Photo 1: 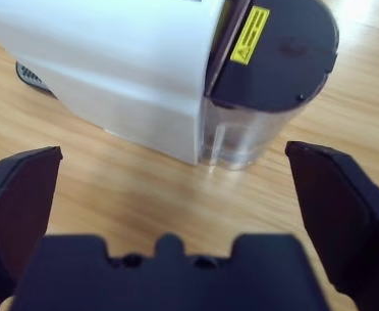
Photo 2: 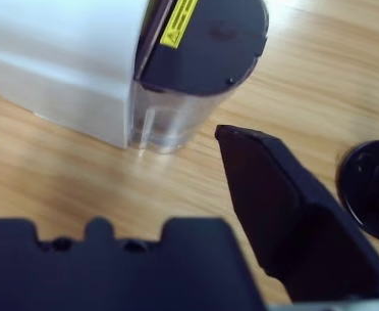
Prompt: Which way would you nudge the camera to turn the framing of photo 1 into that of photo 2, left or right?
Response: Right

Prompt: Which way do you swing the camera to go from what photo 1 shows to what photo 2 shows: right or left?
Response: Right

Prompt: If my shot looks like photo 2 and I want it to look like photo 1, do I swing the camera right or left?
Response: Left

